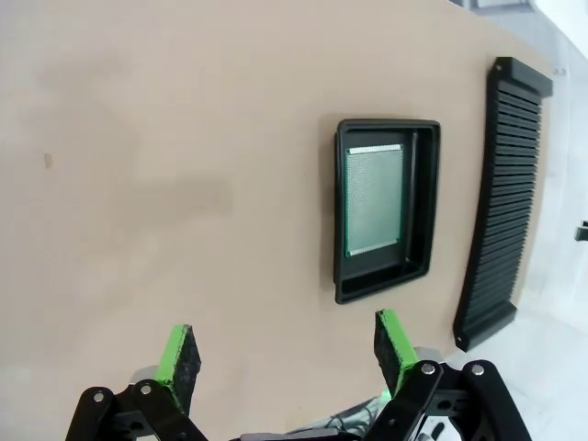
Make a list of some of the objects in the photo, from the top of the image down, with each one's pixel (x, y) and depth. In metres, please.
1. black slotted rack: [515, 92], 0.400 m
2. black plastic tray: [355, 277], 0.372 m

